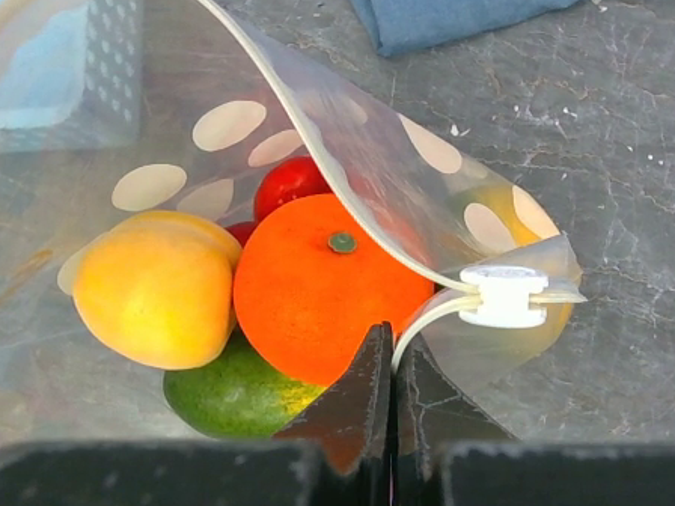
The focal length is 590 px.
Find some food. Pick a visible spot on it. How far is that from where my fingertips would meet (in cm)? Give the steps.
Where the fingertips would meet: pixel (394, 332), depth ≈ 14.9 cm
Food: pixel (152, 285), depth ≈ 20.9 cm
Ahead = object depth - fingertip depth = 20.9 - 14.9 = 6.0 cm
Right of the fingertips ≈ -8.7 cm
Down from the fingertips ≈ -1.0 cm
Straight-line distance = √(ahead² + right² + down²) = √(6.0² + (-8.7)² + (-1.0)²) = 10.6 cm
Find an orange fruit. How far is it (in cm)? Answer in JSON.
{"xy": [317, 282], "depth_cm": 20.6}
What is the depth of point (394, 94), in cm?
38.1
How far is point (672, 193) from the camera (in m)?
0.366
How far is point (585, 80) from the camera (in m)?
0.377
